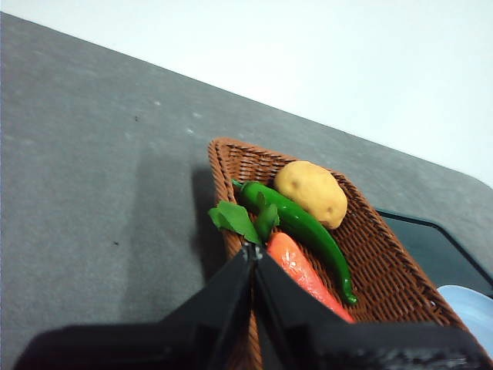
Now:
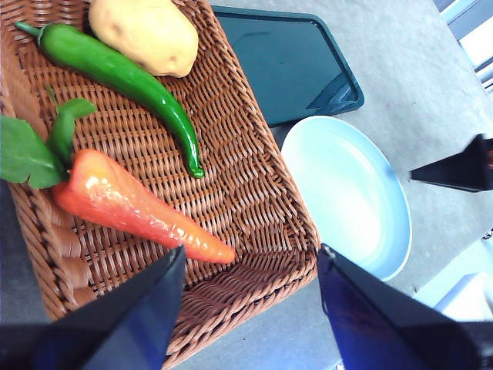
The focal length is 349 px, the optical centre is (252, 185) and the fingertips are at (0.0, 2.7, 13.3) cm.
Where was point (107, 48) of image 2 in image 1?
[284, 197]
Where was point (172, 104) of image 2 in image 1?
[329, 239]
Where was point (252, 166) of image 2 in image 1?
[406, 299]
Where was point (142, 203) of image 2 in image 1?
[316, 285]
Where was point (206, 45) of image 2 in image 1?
[352, 210]
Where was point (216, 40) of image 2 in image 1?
[362, 204]
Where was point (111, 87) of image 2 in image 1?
[281, 225]
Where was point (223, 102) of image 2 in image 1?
[371, 247]
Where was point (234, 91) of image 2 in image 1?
[380, 237]
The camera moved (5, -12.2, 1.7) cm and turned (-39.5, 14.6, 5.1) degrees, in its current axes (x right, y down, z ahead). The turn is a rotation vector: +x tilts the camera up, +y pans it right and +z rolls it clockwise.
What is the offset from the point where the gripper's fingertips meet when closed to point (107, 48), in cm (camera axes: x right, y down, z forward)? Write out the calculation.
Match in image 1: (284, 197)
Lens distortion: small
With the camera's turn undone = (284, 197) rotated by (39.5, -14.6, -5.1) degrees = (175, -85)
Shift in y = -85 - 48 = -133 px
Pixels from centre = -85 - 185 = -270 px
Depth = (focal length * move down - pixels from centre * move ahead) / shift = (349 * (-12.2) - (-270) * 1.7) / (-133) = (-4257.8 - (-459)) / (-133) = -3798.8 / (-133) = 28.6 cm
Right of the camera = (x - centre x) * depth / focal length = (107 - 252) * 28.6 / 349 = -11.9 cm
Down from the camera = (y - centre y) * depth / focal length = (48 - 185) * 28.6 / 349 = -11.2 cm
From the fingertips = (right, down, depth) - fingertips = (-11.9, -11.2, 28.6) - (0.0, 2.7, 13.3) = (-11.9, -13.9, 15.3) cm
Between the fingers? no
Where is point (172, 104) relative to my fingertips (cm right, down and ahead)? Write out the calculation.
Match in image 1: (329, 239)
Lens distortion: small
With the camera's turn undone = (329, 239) rotated by (39.5, -14.6, -5.1) degrees = (233, -26)
Shift in y = -26 - 104 = -130 px
Pixels from centre = -26 - 185 = -211 px
Depth = (focal length * move down - pixels from centre * move ahead) / shift = (349 * (-12.2) - (-211) * 1.7) / (-130) = (-4257.8 - (-358.7)) / (-130) = -3899.1 / (-130) = 30.0 cm
Right of the camera = (x - centre x) * depth / focal length = (172 - 252) * 30.0 / 349 = -6.9 cm
Down from the camera = (y - centre y) * depth / focal length = (104 - 185) * 30.0 / 349 = -7.0 cm
From the fingertips = (right, down, depth) - fingertips = (-6.9, -7.0, 30.0) - (0.0, 2.7, 13.3) = (-6.9, -9.7, 16.7) cm
Between the fingers? no
